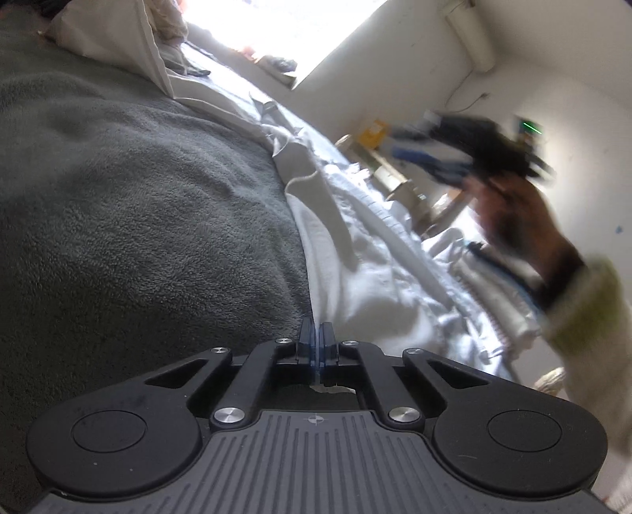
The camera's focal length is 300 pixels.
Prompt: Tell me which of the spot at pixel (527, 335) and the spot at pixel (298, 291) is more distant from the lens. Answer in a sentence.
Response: The more distant is the spot at pixel (527, 335).

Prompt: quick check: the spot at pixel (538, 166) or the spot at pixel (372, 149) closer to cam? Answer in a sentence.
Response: I'd say the spot at pixel (538, 166).

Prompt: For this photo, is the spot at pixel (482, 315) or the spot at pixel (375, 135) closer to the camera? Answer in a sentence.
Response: The spot at pixel (482, 315) is nearer.

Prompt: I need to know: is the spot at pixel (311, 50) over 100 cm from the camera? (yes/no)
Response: yes

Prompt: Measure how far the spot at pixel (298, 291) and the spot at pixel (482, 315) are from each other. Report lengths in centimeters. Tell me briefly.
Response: Somewhere around 42.6 cm.

